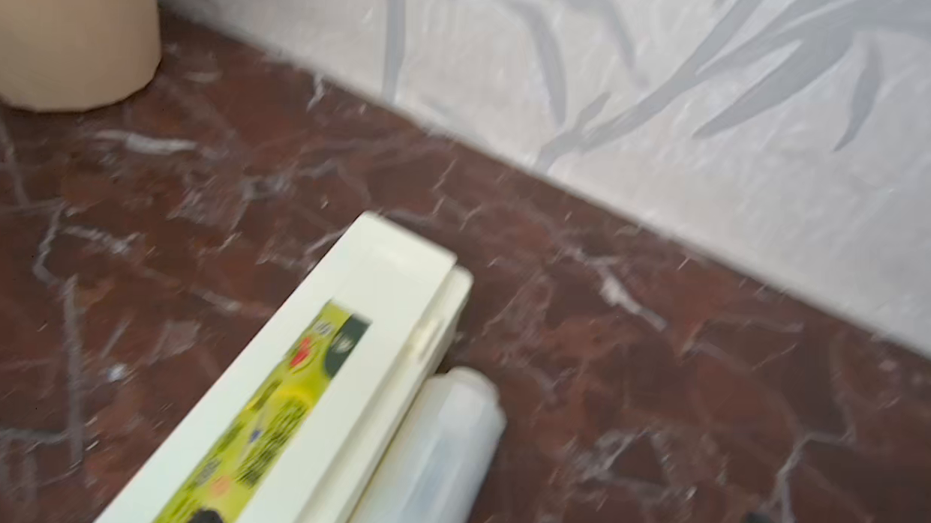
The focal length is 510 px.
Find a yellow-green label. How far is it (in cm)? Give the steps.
Position in the image: (245, 452)
Opposite edges: (216, 441), (263, 478)
Apparent span = √((263 - 216)² + (478 - 441)²) = 60 px
Physical span ≈ 2.9 cm
Distance = focal length · physical span / apparent span = 510 · 2.9 / 60 = 24.6 cm
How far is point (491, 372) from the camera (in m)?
0.391
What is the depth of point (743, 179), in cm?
50.7
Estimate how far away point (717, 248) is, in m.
0.559
